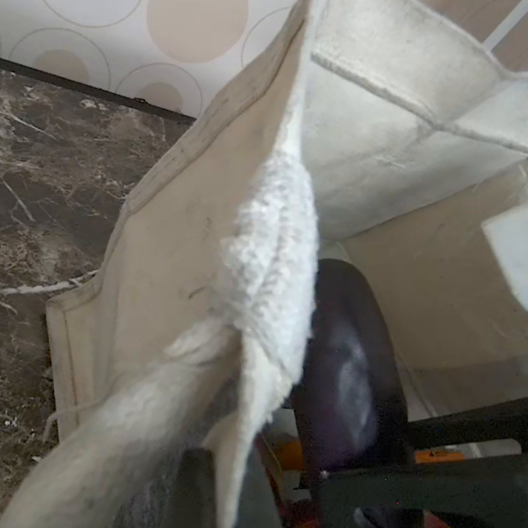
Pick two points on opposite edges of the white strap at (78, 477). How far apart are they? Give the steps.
True size ≈ 1.5 cm
Endpoints: (50, 452), (116, 512)
Apparent size = sqrt((116 - 50)^2 + (512 - 452)^2) = 89 px
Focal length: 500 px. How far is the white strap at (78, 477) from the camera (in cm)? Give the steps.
Distance from the camera = focal length * true size / apparent size = 500 * 1.5 / 89 = 8.4 cm
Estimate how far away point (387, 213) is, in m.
0.267
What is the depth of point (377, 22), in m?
0.146
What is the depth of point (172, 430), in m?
0.083
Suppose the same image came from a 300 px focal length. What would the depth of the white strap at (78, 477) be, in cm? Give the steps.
Distance from the camera = focal length * true size / apparent size = 300 * 1.5 / 89 = 5.1 cm
